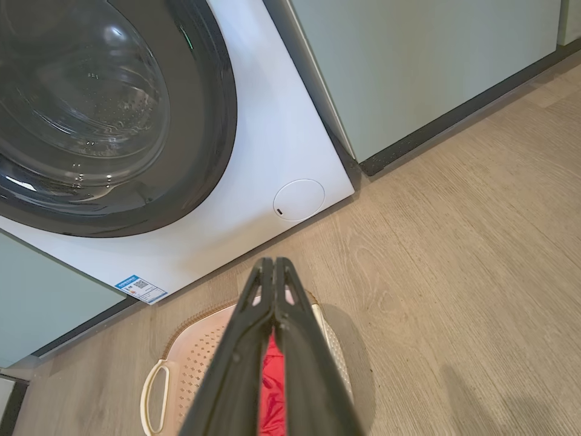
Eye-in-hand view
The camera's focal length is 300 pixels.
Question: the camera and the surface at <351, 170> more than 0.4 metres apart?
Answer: yes

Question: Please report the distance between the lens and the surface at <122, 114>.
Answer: 0.453 metres

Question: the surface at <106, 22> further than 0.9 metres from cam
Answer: no

